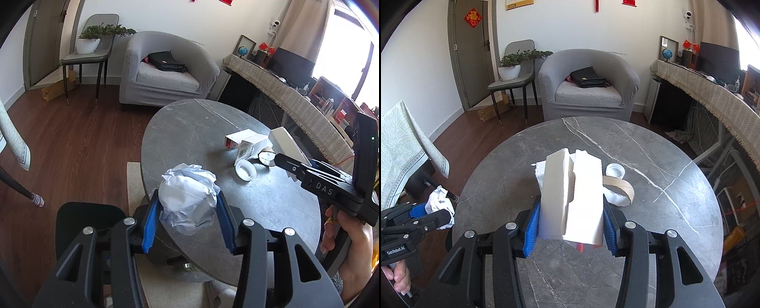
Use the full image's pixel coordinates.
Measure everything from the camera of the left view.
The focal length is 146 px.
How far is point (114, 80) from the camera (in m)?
1.292
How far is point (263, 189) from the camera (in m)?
0.234
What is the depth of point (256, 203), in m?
0.206
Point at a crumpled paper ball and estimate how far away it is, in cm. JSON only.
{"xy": [189, 198], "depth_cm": 9.9}
